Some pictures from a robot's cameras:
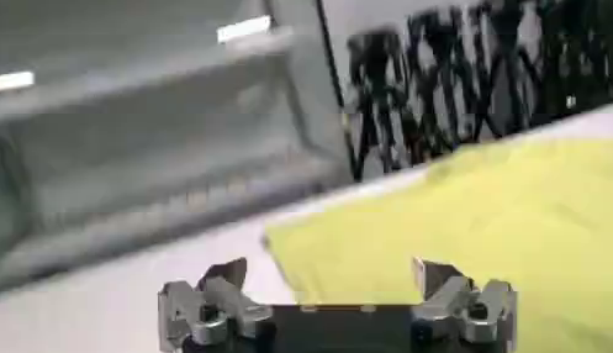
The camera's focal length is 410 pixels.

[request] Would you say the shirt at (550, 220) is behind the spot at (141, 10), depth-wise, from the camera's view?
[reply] no
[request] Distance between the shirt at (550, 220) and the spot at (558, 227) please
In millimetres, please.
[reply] Estimated: 15 mm.
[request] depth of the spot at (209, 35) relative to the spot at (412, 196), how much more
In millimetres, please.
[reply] 499 mm.
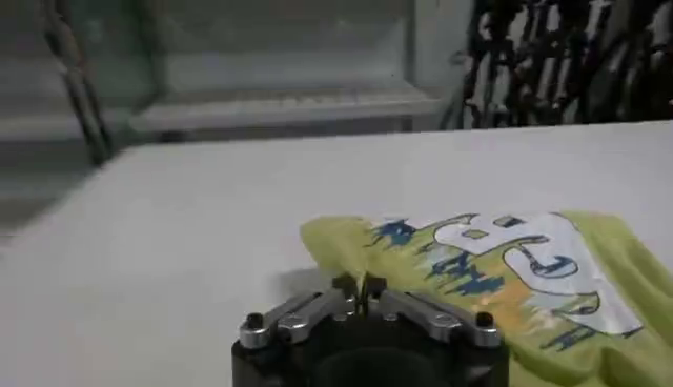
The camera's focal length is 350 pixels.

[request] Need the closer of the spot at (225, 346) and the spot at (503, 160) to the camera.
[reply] The spot at (225, 346) is the nearer one.
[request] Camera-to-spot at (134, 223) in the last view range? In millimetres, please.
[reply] I'd estimate 367 mm.
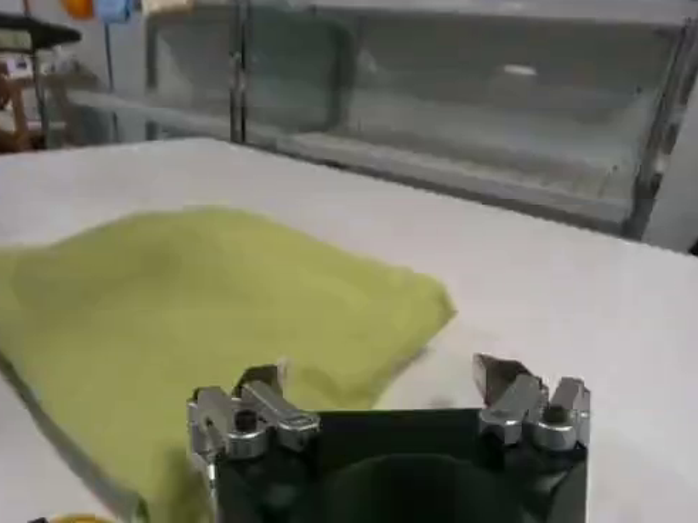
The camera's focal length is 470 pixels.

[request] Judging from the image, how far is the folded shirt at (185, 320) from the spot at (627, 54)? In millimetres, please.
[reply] Best guess: 1283 mm.
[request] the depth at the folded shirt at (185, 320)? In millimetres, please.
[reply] It's about 278 mm away.
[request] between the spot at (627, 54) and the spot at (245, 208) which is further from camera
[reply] That's the spot at (627, 54).
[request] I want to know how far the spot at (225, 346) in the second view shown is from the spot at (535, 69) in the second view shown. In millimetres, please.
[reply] That's roughly 1337 mm.
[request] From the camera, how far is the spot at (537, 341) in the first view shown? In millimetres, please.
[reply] Maybe 252 mm.
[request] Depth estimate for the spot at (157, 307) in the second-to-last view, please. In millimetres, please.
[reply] 260 mm.
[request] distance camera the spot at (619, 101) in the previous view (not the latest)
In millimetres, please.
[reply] Roughly 1245 mm.
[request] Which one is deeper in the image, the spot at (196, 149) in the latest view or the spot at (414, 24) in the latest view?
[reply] The spot at (414, 24) in the latest view.
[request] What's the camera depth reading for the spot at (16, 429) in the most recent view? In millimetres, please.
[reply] 204 mm from the camera.
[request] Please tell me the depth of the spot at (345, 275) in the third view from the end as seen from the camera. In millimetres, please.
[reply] Depth: 371 mm.
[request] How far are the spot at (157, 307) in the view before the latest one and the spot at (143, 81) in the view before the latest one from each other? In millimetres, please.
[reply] Around 1118 mm.
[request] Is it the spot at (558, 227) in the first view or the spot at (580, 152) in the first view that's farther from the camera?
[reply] It's the spot at (580, 152) in the first view.
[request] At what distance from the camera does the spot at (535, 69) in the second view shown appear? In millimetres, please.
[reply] Around 1188 mm.
